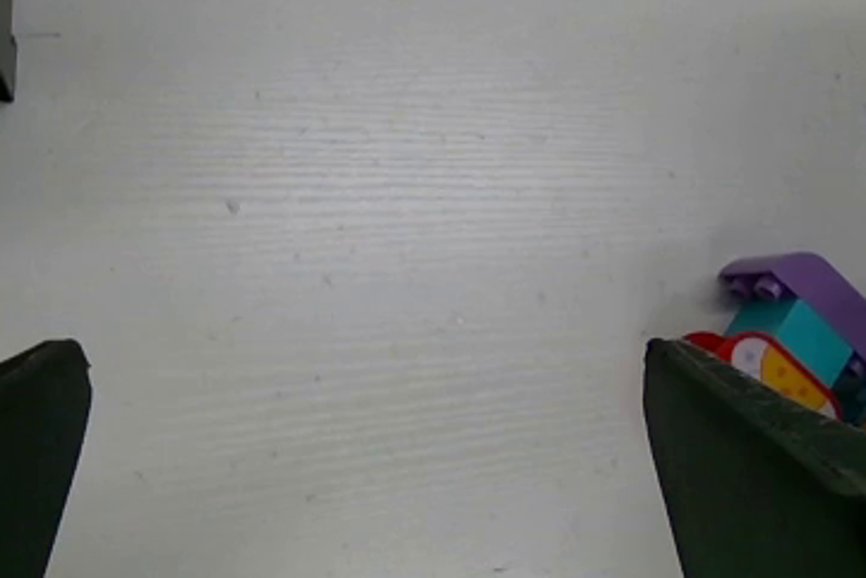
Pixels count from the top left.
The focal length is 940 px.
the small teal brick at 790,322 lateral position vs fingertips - 0.152 meters to the right
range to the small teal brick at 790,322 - 0.346 meters
